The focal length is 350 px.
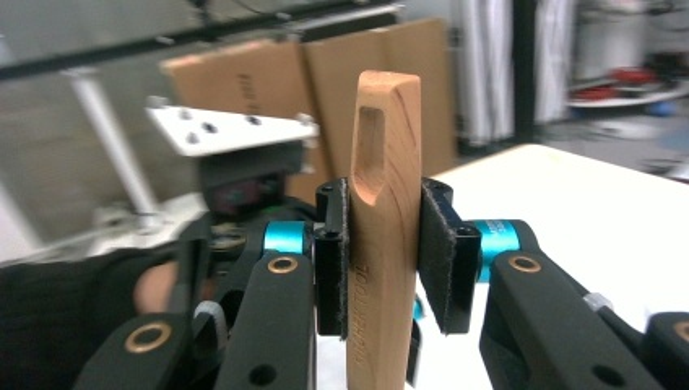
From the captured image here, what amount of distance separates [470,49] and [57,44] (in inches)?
90.17

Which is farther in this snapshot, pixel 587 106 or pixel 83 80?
pixel 587 106

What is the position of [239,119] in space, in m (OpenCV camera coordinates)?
(-0.050, -0.036, 0.170)

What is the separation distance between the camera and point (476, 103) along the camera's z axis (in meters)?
2.037

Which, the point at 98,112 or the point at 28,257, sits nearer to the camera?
the point at 98,112

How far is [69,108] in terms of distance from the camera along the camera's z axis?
6.665 ft

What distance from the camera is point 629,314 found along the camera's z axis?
314mm

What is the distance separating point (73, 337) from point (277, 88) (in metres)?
1.647

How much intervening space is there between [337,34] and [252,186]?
1.860 m

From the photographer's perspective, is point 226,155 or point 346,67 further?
point 346,67

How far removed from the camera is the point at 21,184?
2074mm

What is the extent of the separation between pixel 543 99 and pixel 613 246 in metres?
2.355

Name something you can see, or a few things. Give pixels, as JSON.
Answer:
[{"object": "handle", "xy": [384, 236]}]

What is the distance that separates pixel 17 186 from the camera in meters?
2.069

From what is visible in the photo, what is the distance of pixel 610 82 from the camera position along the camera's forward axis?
2.480m

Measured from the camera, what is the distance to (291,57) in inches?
69.01

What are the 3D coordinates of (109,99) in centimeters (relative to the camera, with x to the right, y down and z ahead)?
(-141.2, -56.9, 211.1)

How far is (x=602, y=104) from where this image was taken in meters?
2.402
